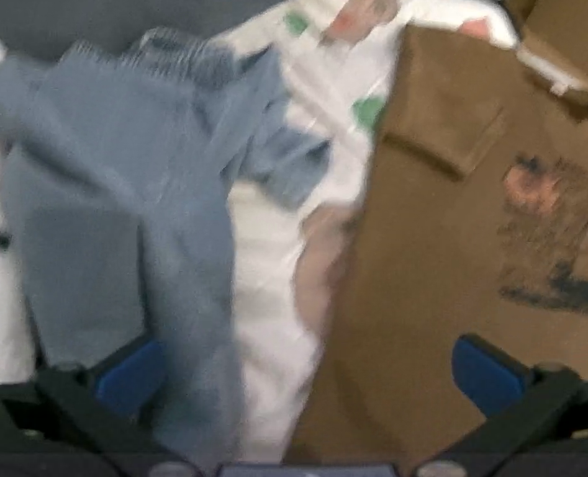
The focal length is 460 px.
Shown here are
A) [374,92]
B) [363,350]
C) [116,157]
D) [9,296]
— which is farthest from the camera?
[374,92]

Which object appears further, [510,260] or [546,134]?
[546,134]

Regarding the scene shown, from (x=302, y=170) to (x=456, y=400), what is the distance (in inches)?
10.07

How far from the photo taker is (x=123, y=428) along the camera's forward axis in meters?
0.066

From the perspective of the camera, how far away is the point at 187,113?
1.149 ft

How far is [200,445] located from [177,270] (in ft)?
0.371

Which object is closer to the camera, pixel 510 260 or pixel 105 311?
pixel 105 311

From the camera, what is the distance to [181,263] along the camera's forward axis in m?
0.268

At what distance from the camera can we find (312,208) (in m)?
0.438

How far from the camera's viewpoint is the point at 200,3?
1.648 feet

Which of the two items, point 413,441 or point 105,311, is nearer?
point 105,311

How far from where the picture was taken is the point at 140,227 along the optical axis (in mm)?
248

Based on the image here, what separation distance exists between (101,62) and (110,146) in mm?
110

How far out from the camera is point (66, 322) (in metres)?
0.235

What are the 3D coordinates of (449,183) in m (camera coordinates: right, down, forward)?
(0.166, -0.059, 0.471)

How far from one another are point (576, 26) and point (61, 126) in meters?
0.863

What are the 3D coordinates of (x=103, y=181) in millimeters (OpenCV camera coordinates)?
(-108, -32, 243)

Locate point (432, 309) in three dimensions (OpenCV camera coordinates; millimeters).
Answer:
(120, 62, 386)

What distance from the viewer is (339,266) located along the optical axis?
1.340ft

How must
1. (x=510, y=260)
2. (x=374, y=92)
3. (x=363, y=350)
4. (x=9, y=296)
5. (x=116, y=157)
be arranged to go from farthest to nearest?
1. (x=374, y=92)
2. (x=510, y=260)
3. (x=363, y=350)
4. (x=116, y=157)
5. (x=9, y=296)

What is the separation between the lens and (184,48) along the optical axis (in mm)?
451

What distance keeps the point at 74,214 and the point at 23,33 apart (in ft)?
0.890

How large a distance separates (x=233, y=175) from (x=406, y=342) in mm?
209
